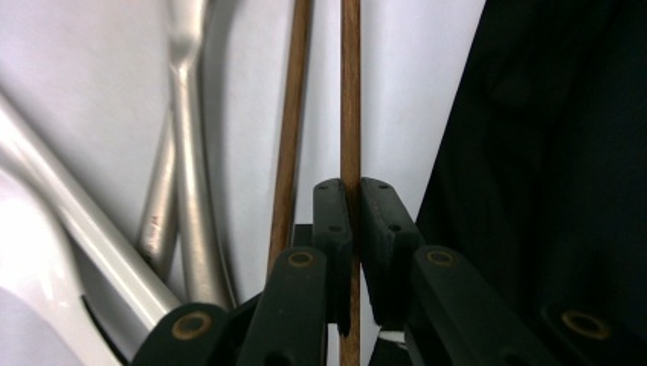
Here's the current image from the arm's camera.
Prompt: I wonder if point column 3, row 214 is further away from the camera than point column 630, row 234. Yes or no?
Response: No.

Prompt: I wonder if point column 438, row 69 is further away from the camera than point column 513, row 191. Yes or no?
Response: No.

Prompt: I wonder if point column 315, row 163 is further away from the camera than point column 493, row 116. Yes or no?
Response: No.

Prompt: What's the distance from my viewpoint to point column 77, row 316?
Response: 12.2 cm.

